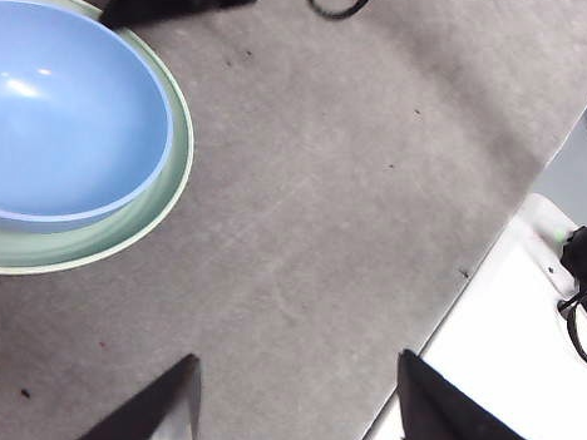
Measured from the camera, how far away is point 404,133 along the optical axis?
505 mm

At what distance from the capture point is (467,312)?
1.425 feet

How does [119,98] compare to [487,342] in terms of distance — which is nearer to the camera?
[119,98]

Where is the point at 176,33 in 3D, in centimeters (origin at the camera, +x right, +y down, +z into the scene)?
(-8.9, -14.2, 43.8)

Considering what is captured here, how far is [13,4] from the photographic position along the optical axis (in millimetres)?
326

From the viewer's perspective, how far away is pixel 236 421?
1.046 ft

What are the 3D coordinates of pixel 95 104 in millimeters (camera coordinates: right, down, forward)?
(-123, -72, 361)

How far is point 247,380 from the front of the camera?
0.333m

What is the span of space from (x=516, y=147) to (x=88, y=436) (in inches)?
21.91

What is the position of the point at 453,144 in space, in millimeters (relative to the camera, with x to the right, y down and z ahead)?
(148, -70, 528)

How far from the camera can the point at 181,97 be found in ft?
1.234

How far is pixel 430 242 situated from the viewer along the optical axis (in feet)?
1.489

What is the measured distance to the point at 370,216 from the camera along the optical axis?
0.439 m

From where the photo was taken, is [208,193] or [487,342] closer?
[208,193]

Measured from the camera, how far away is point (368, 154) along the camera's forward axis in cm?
47.0

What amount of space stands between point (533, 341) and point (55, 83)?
39.3cm

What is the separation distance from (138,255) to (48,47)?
136mm

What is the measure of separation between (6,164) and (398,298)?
0.268 m

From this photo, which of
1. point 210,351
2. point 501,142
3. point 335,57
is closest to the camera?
point 210,351

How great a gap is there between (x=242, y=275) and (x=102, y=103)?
0.139m

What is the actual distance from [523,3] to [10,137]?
64.5cm

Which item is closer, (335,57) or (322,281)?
(322,281)

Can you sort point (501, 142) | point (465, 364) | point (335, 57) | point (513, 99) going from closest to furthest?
point (465, 364) → point (335, 57) → point (501, 142) → point (513, 99)
